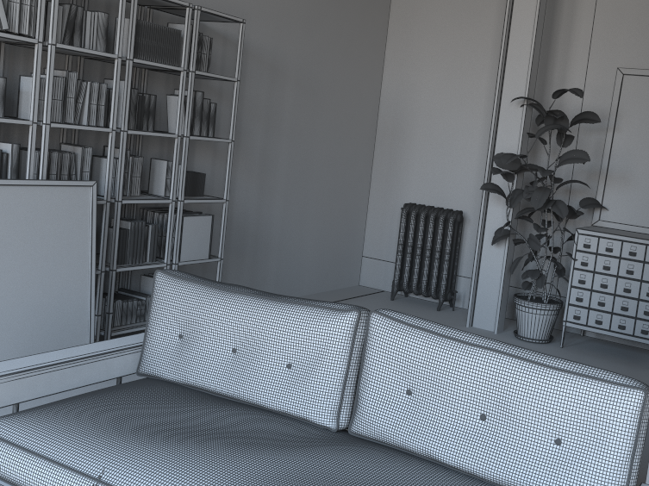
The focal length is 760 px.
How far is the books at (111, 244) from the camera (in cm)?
479.5
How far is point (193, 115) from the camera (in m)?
5.14
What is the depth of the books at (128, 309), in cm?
505.7
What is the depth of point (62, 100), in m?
4.32
